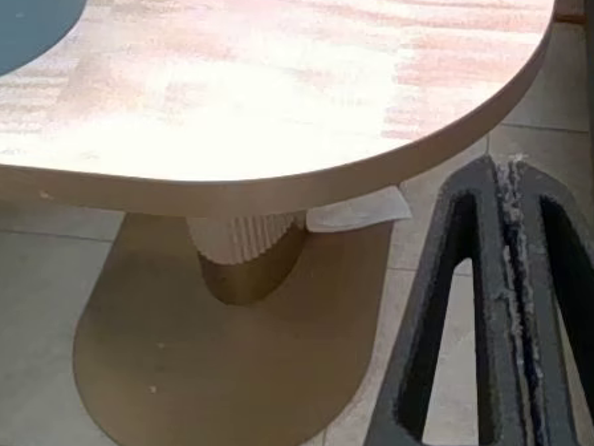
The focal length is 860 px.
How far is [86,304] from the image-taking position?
1.187 metres

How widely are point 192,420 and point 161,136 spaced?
76.9cm

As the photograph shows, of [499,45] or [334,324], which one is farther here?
[334,324]

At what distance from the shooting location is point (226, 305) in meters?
1.156

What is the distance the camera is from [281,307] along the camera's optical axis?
1.142 m

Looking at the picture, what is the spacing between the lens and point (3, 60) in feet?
1.193

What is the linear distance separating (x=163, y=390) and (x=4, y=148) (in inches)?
30.88

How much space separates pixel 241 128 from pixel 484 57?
10.7 centimetres

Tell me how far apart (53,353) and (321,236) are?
0.381 metres

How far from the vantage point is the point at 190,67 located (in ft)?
1.187

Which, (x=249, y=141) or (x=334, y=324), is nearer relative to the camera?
(x=249, y=141)

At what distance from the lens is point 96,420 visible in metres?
1.068

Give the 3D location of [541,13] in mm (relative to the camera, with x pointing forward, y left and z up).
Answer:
(375, -110, 95)

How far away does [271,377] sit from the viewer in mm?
1076

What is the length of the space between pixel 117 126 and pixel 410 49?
0.406 feet

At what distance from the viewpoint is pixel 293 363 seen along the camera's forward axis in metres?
1.087

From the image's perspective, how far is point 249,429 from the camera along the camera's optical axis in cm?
103.5

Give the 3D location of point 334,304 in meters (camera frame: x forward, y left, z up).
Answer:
(1.136, -0.050, -0.107)

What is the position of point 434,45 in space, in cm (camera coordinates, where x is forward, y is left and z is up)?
(36.1, -5.9, 7.6)

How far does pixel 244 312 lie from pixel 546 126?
58.4cm
